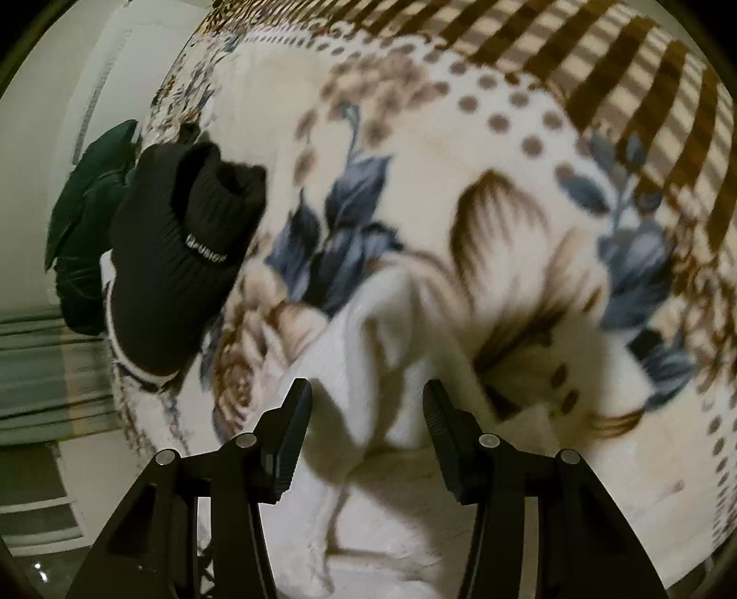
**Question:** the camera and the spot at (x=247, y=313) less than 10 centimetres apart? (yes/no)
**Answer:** no

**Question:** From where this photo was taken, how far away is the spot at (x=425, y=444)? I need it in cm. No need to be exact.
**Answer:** 13 centimetres

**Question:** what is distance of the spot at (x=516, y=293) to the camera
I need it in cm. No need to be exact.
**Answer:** 12 centimetres

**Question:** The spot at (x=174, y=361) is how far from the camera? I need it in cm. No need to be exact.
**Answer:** 29 centimetres

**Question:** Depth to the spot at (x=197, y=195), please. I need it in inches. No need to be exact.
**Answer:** 7 inches

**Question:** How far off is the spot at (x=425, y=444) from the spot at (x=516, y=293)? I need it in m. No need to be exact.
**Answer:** 0.09 metres

